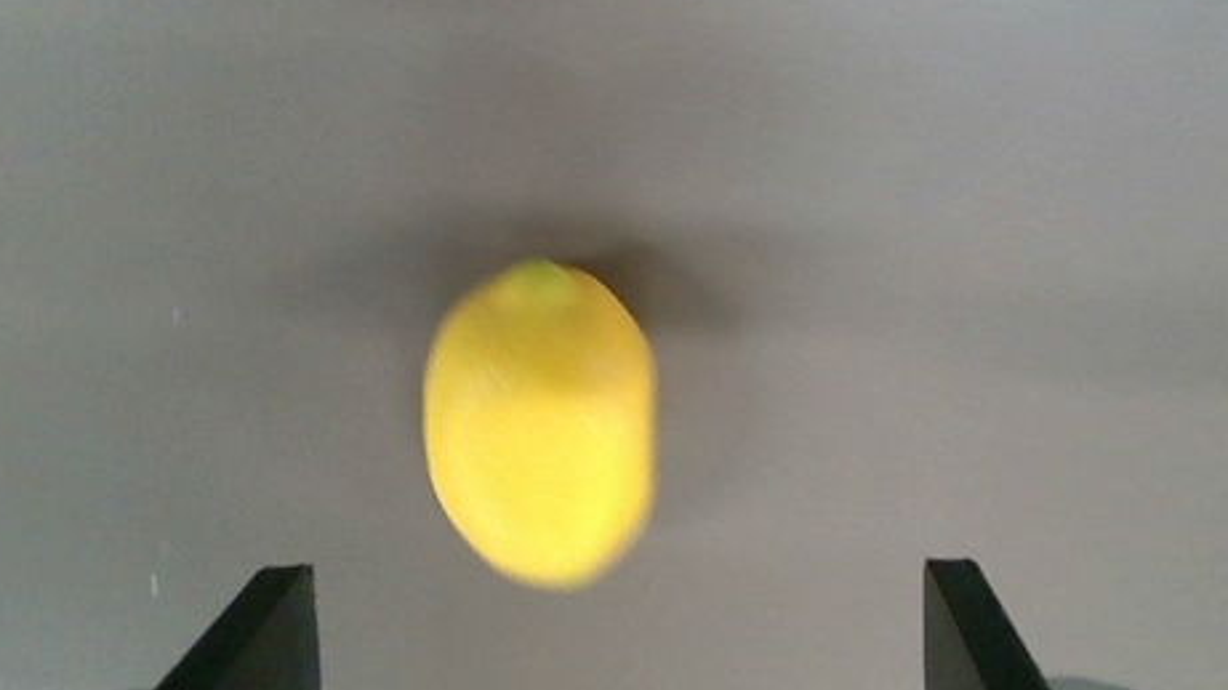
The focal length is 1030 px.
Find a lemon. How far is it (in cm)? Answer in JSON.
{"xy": [539, 424], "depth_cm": 25.0}
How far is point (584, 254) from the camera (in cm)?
29.7
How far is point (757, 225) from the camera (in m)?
0.292
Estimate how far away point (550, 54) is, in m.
0.279
